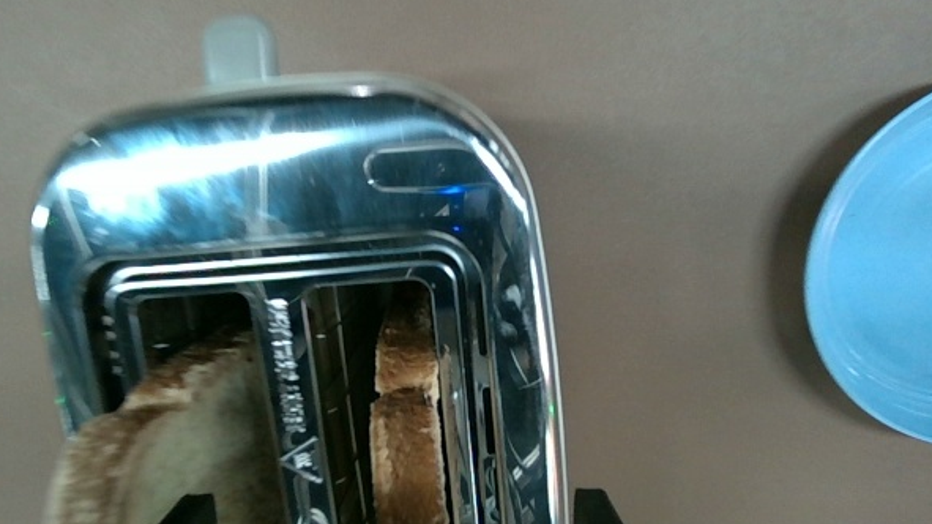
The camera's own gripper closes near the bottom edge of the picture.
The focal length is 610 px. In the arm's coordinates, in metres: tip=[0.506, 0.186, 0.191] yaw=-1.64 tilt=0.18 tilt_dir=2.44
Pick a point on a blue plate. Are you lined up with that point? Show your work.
Blue plate: pixel (871, 259)
Going straight down, the gripper lands at: (398, 504)
Error right in the picture ≈ 0.223 m
Error up in the picture ≈ 0.027 m
Picture right, in the arm's axes = (cos(yaw), sin(yaw)) = (cos(-1.64), sin(-1.64)) = (-0.069, -0.998)
Picture up, in the arm's axes = (-sin(yaw), cos(yaw)) = (0.998, -0.069)
Move = error right * picture right + error up * picture up = 0.223 * (-0.069, -0.998) + 0.027 * (0.998, -0.069) = (0.012, -0.224) m
Goal = tip + move = (0.506, 0.186) + (0.012, -0.224) = (0.518, -0.038) m
Length of the move = sqrt(0.012^2 + (-0.224)^2) = 0.224 m
Lined up (within 0.02 m)? 0.224 >= 0.02, so no
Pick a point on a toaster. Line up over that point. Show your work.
Toaster: pixel (268, 202)
Going straight down, the gripper lands at: (398, 504)
Error right in the picture ≈ -0.036 m
Error up in the picture ≈ 0.079 m
Picture right, in the arm's axes = (cos(yaw), sin(yaw)) = (cos(-1.64), sin(-1.64)) = (-0.069, -0.998)
Picture up, in the arm's axes = (-sin(yaw), cos(yaw)) = (0.998, -0.069)
Move = error right * picture right + error up * picture up = -0.036 * (-0.069, -0.998) + 0.079 * (0.998, -0.069) = (0.081, 0.030) m
Goal = tip + move = (0.506, 0.186) + (0.081, 0.030) = (0.587, 0.216) m
Length of the move = sqrt(0.081^2 + 0.030^2) = 0.086 m
Lined up to begin with (within 0.02 m)? 0.086 >= 0.02, so no
